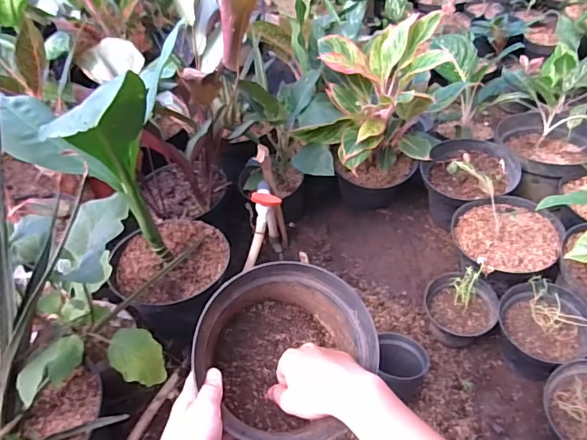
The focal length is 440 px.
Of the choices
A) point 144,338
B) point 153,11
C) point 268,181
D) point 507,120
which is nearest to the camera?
point 144,338

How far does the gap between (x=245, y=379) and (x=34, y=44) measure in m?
0.88

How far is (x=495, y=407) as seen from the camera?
2.704 ft

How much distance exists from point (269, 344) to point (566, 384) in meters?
0.60

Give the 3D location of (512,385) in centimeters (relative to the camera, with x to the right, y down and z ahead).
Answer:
(45.1, 34.2, 86.2)

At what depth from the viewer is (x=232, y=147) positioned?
3.903 feet

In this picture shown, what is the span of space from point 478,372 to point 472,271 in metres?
0.21

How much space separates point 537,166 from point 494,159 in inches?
4.35

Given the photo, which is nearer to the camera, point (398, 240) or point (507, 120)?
point (398, 240)

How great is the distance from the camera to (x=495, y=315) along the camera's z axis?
87.7cm

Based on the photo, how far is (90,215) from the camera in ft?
2.17

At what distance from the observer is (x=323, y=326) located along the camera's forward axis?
0.51m

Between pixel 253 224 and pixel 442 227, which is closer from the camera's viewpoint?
pixel 253 224

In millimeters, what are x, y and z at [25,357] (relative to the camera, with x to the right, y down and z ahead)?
(-367, 191, 643)

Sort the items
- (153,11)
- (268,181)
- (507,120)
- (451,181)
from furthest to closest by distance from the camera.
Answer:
1. (153,11)
2. (507,120)
3. (451,181)
4. (268,181)

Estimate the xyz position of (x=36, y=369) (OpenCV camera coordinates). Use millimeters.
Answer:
(-331, 196, 603)

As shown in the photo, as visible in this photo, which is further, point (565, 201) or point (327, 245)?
point (327, 245)

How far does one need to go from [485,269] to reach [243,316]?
606 mm

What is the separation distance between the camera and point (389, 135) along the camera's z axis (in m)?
1.07

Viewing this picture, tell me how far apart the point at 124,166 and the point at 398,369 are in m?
0.61

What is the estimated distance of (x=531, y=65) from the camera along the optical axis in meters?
1.57

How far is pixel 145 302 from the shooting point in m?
0.93

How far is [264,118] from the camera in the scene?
109.3 centimetres
